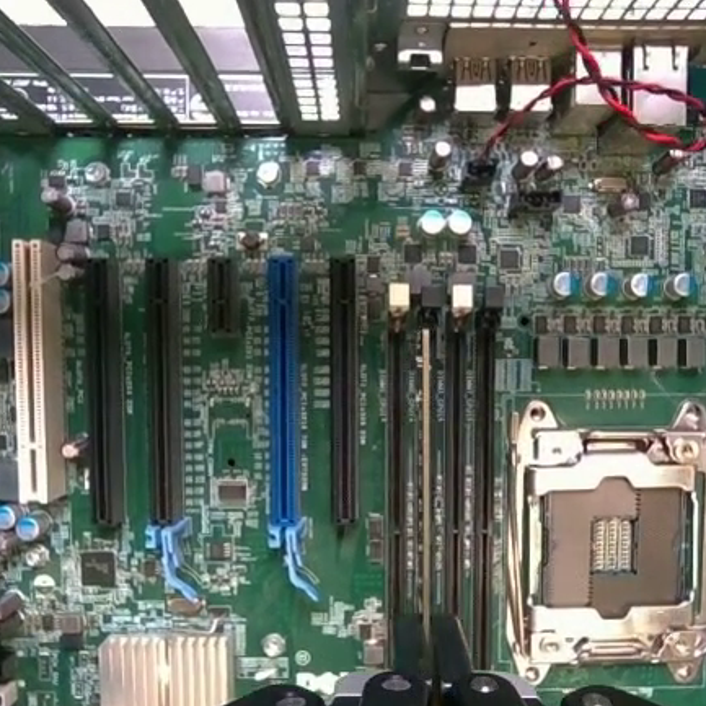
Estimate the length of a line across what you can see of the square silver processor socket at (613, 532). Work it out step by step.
Actual span ≈ 8.4 cm
Edges: (613, 431), (613, 662)
Apparent span = 662 − 431 = 231 px
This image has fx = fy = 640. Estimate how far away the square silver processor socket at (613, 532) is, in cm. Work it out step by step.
Depth = focal length × actual span / apparent span = 640 × 8.4 / 231 = 23.3 cm
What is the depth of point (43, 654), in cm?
22.8
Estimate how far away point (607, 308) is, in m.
0.227
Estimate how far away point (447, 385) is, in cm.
22.5
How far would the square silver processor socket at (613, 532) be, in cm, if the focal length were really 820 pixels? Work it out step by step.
Depth = focal length × actual span / apparent span = 820 × 8.4 / 231 = 29.8 cm
